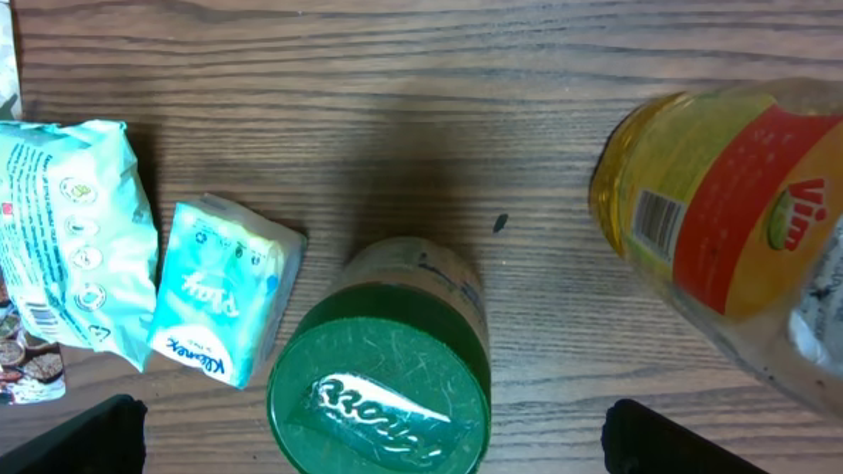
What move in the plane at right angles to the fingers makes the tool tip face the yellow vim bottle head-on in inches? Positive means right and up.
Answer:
(2.8, 1.6)
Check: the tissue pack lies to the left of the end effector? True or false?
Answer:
True.
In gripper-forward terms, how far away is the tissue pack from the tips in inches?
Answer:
3.8
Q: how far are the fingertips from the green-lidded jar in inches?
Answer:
1.2
